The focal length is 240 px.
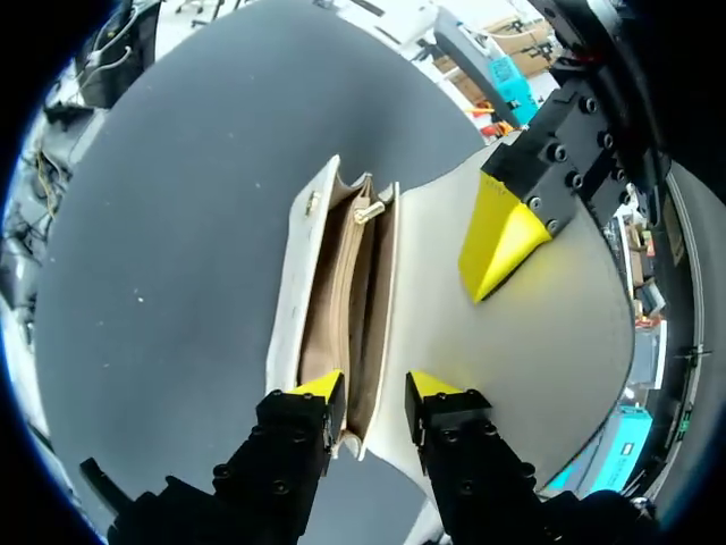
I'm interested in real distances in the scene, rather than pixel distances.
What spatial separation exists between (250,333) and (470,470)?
0.709 ft

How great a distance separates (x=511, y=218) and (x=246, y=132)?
273 millimetres

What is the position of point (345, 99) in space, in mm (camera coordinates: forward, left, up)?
(280, 45, 273)

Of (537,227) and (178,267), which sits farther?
(178,267)

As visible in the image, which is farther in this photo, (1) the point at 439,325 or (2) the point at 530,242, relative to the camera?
(1) the point at 439,325

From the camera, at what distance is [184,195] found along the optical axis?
165 mm

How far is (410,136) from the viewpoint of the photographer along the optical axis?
1.175 feet

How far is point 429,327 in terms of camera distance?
0.371 feet

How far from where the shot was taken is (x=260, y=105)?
0.676ft

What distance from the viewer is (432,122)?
1.331 feet

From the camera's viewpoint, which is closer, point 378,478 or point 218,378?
point 218,378

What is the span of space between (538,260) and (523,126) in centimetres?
145.3

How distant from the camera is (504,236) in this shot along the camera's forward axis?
0.066 m

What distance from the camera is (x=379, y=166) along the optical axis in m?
0.313

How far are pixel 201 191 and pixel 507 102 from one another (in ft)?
4.495

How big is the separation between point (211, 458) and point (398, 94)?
0.614m

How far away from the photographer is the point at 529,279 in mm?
68

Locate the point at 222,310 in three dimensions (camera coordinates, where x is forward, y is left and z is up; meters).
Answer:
(0.191, 0.143, -0.026)

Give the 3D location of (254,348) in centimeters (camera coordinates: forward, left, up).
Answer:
(20.8, 11.9, -6.4)

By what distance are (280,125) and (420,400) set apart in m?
0.301

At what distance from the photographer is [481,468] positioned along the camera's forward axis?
5.0 centimetres

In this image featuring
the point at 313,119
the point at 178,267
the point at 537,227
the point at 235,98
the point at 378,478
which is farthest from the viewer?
the point at 378,478

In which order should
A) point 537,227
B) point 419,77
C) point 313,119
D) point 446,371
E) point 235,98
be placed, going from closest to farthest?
point 537,227 < point 446,371 < point 235,98 < point 313,119 < point 419,77
